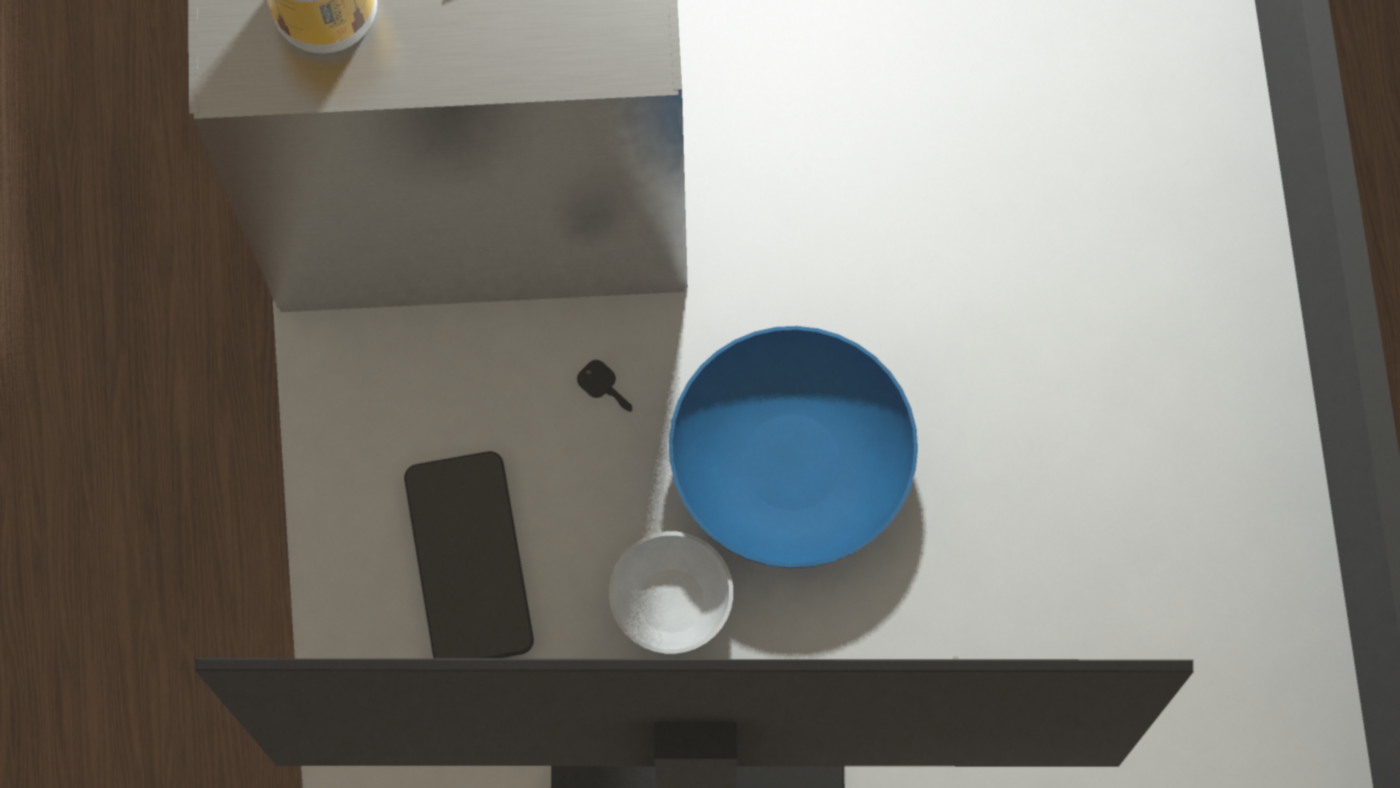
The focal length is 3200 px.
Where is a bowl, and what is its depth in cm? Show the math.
Position in the image: (793, 446)
Edge pixels: (669, 447), (917, 447)
Apparent size = 917 - 669 = 248 px
True size ≈ 18.8 cm
Distance = focal length * true size / apparent size = 3200 * 18.8 / 248 = 242.6 cm
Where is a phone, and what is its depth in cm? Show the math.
Position in the image: (468, 557)
Edge pixels: (418, 567), (518, 550)
Apparent size = sqrt((518 - 418)^2 + (567 - 550)^2) = 101 px
True size ≈ 7.7 cm
Distance = focal length * true size / apparent size = 3200 * 7.7 / 101 = 244.0 cm
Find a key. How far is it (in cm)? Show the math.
Position in the image: (601, 382)
Edge pixels: (584, 367), (629, 411)
Apparent size = sqrt((629 - 584)^2 + (411 - 367)^2) = 63 px
True size ≈ 4.9 cm
Distance = focal length * true size / apparent size = 3200 * 4.9 / 63 = 248.9 cm
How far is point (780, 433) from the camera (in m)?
2.474
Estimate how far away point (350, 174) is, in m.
2.207
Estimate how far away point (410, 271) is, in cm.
242.3
